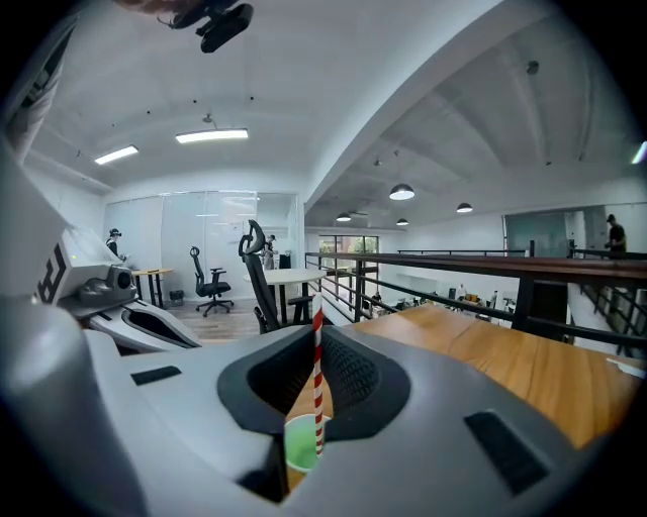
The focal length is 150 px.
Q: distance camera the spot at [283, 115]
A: 227 cm
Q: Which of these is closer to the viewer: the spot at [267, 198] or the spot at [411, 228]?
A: The spot at [267, 198]
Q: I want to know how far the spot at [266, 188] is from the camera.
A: 321 cm
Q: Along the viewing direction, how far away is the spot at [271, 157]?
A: 321 cm
